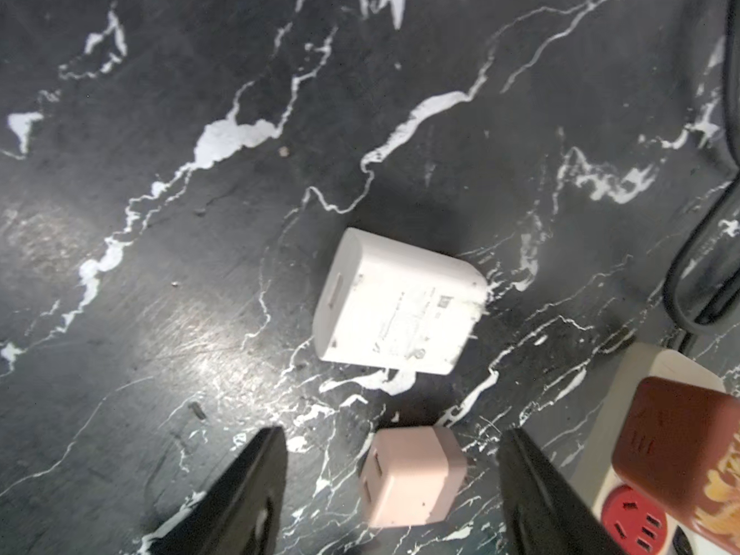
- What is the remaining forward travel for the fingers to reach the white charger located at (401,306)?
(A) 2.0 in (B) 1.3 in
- A
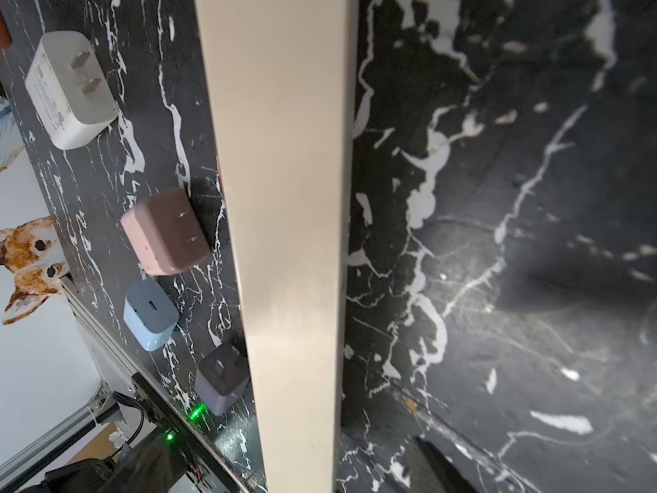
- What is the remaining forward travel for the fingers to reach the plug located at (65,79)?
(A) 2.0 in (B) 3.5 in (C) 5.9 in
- C
